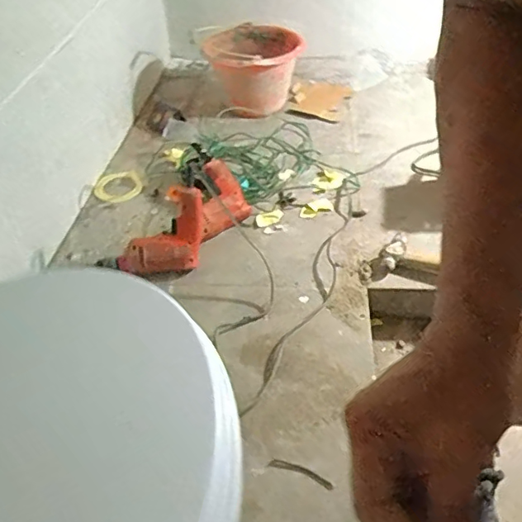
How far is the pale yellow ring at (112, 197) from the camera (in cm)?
132.8
